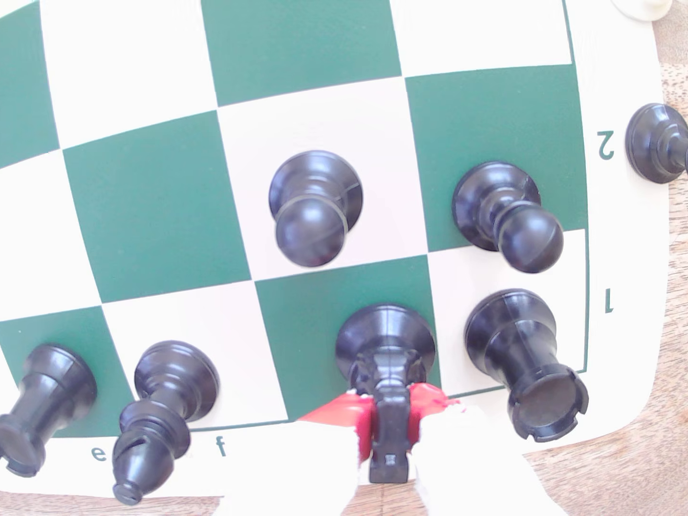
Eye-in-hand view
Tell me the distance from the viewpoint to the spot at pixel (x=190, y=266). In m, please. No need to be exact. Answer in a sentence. The range from the camera to the spot at pixel (x=190, y=266) is 0.12 meters.
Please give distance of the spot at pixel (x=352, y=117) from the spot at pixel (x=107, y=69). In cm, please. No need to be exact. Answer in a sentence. The spot at pixel (x=352, y=117) and the spot at pixel (x=107, y=69) are 5 centimeters apart.
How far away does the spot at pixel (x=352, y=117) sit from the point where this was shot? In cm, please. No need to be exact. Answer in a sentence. From the viewpoint of this photo, the spot at pixel (x=352, y=117) is 11 centimeters away.
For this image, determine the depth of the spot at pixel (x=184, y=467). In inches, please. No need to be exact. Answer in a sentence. The spot at pixel (x=184, y=467) lies at roughly 5 inches from the camera.
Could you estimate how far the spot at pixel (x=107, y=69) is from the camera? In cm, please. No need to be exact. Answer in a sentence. The spot at pixel (x=107, y=69) appears at a camera distance of 11 centimeters.
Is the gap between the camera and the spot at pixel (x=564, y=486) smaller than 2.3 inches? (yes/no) No
